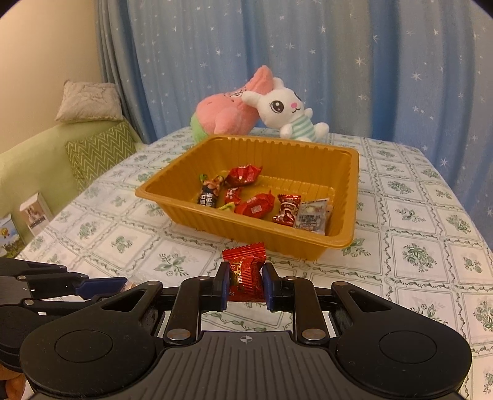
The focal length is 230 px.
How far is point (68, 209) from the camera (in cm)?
38.1
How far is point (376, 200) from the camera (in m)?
0.328
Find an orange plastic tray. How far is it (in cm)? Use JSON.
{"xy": [314, 171], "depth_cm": 36.0}
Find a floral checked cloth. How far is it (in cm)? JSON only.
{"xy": [416, 250], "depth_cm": 23.8}
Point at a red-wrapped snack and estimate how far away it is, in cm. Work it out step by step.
Pixel: (242, 175)
Opposite edges: (225, 179), (260, 172)
Span in the image = √((260 − 225)² + (179 − 172)²) = 36 px
Actual span ≈ 5.7 cm
Distance from the camera = focal length × actual span / span in the image = 230 × 5.7 / 36 = 36.4 cm
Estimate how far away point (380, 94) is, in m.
0.543
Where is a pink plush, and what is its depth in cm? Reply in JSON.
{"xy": [223, 113], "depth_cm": 44.1}
